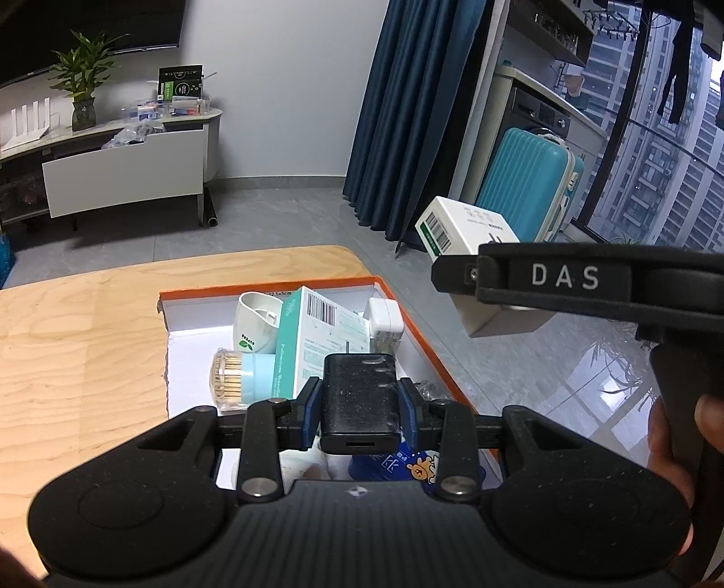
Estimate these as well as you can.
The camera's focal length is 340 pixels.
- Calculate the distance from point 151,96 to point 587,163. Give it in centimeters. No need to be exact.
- 253 cm.
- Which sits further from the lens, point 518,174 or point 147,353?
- Point 518,174.
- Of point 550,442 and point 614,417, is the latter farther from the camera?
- Yes.
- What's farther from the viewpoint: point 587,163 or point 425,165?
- Point 587,163.
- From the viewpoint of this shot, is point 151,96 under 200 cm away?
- Yes.
